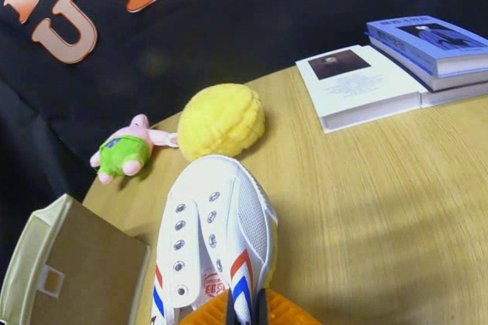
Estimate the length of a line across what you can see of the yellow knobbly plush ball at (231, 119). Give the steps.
Actual span ~ 13.8 cm
Edges: (178, 124), (264, 116)
Apparent span = sqrt((264 - 178)**2 + (124 - 116)**2) = 86 px
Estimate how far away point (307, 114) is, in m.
0.399
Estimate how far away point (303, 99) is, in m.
0.432
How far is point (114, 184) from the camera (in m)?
0.602
